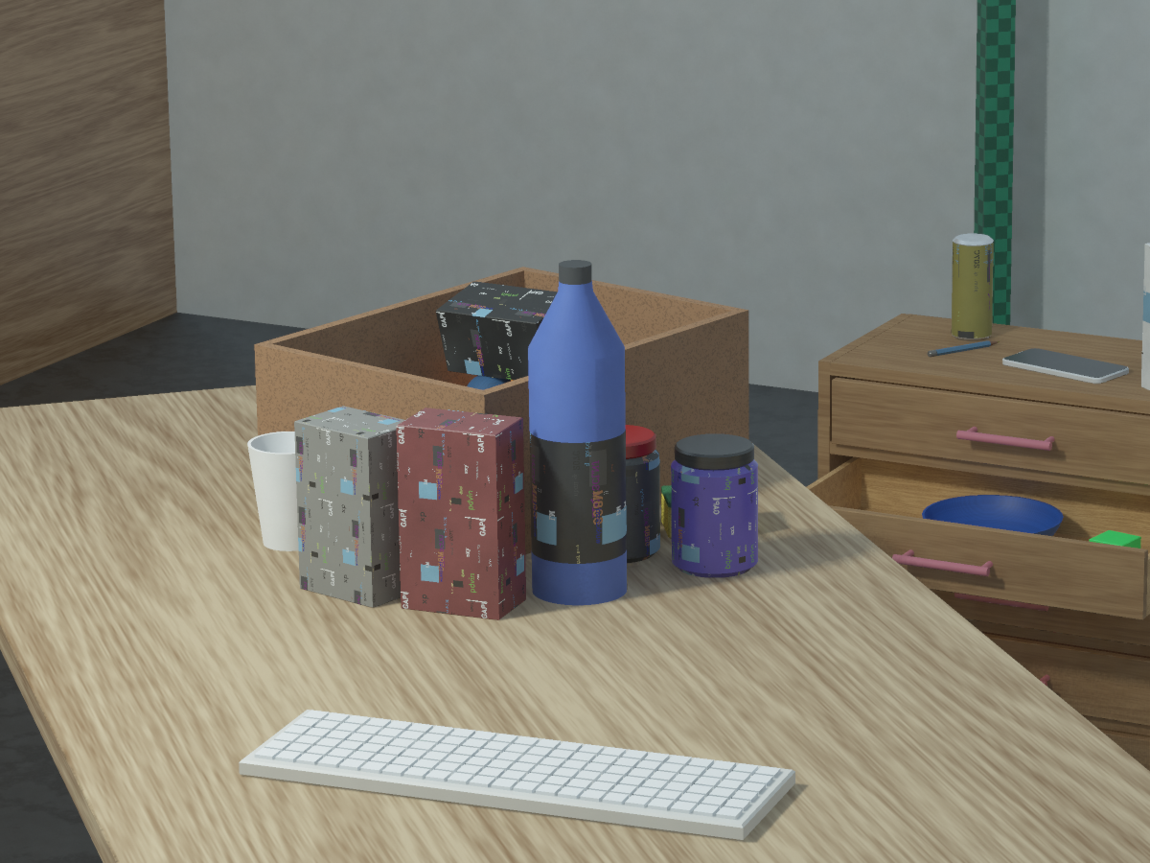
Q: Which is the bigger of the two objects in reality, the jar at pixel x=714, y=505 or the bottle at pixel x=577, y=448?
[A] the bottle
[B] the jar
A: [A] the bottle
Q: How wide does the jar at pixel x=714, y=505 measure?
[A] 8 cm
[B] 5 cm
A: [A] 8 cm
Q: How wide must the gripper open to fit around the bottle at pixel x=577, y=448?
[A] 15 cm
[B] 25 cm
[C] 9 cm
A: [C] 9 cm
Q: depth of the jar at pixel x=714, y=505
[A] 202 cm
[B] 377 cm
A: [B] 377 cm
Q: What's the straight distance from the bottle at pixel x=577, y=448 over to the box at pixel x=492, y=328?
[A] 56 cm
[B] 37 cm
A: [B] 37 cm
